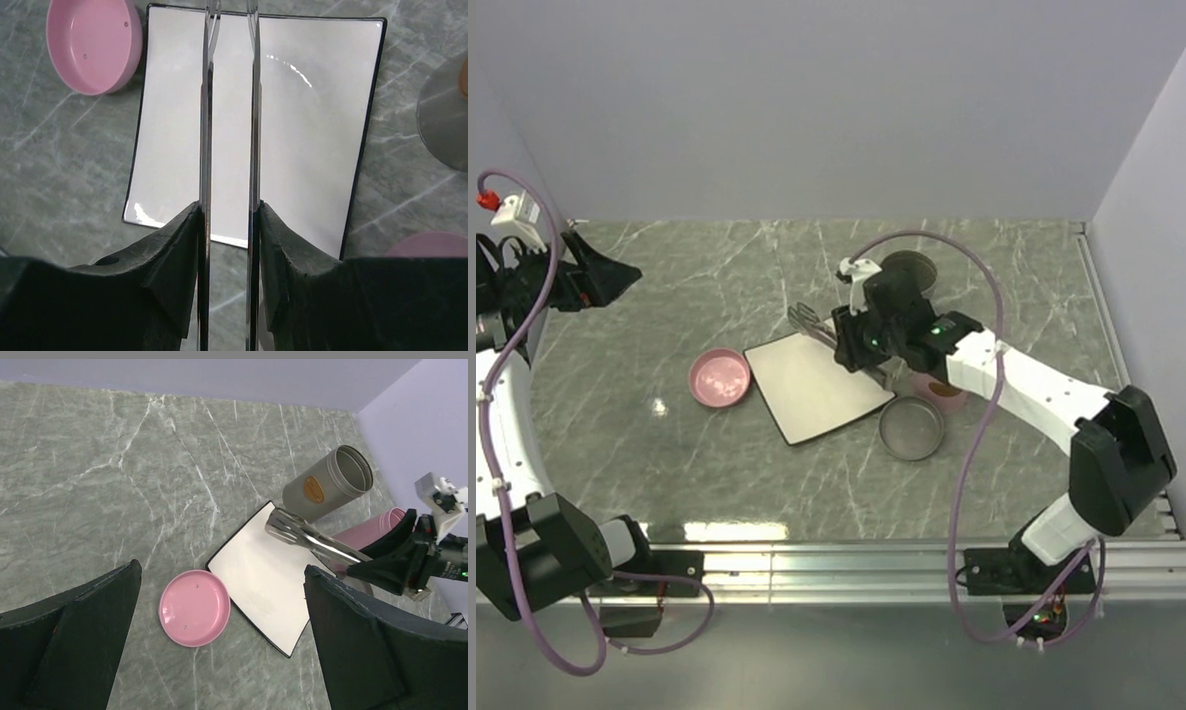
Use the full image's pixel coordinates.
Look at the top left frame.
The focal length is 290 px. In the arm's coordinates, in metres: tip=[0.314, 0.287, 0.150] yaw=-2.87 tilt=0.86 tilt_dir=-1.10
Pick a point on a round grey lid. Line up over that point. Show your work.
Round grey lid: pixel (447, 124)
Where the gripper would land: (265, 188)
Error right in the image ≈ 0.136 m
Error up in the image ≈ 0.052 m
Image right, in the arm's axes = (cos(yaw), sin(yaw)) = (cos(-2.87), sin(-2.87)) = (-0.963, -0.268)
Image up, in the arm's axes = (-sin(yaw), cos(yaw)) = (0.268, -0.963)
Move = error right * image right + error up * image up = 0.136 * (-0.963, -0.268) + 0.052 * (0.268, -0.963) = (-0.117, -0.087) m
Goal = tip + move = (0.314, 0.287) + (-0.117, -0.087) = (0.197, 0.200) m
Distance to move = sqrt((-0.117)^2 + (-0.087)^2) = 0.146 m
Already lined up (within 0.02 m)? 0.146 >= 0.02, so no
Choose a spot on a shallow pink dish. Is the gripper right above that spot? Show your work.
Shallow pink dish: pixel (90, 44)
Where the gripper would land: (265, 188)
Error right in the image ≈ -0.188 m
Error up in the image ≈ 0.152 m
Image right, in the arm's axes = (cos(yaw), sin(yaw)) = (cos(-2.87), sin(-2.87)) = (-0.963, -0.268)
Image up, in the arm's axes = (-sin(yaw), cos(yaw)) = (0.268, -0.963)
Move = error right * image right + error up * image up = -0.188 * (-0.963, -0.268) + 0.152 * (0.268, -0.963) = (0.222, -0.096) m
Goal = tip + move = (0.314, 0.287) + (0.222, -0.096) = (0.536, 0.191) m
Distance to move = sqrt(0.222^2 + (-0.096)^2) = 0.242 m
Lined up (within 0.02 m)? 0.242 >= 0.02, so no
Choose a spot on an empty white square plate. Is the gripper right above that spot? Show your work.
Empty white square plate: pixel (311, 132)
Where the gripper would land: (265, 188)
Error right in the image ≈ 0.041 m
Error up in the image ≈ 0.052 m
Image right, in the arm's axes = (cos(yaw), sin(yaw)) = (cos(-2.87), sin(-2.87)) = (-0.963, -0.268)
Image up, in the arm's axes = (-sin(yaw), cos(yaw)) = (0.268, -0.963)
Move = error right * image right + error up * image up = 0.041 * (-0.963, -0.268) + 0.052 * (0.268, -0.963) = (-0.026, -0.061) m
Goal = tip + move = (0.314, 0.287) + (-0.026, -0.061) = (0.288, 0.226) m
Distance to move = sqrt((-0.026)^2 + (-0.061)^2) = 0.066 m
Lined up (within 0.02 m)? 0.066 >= 0.02, so no
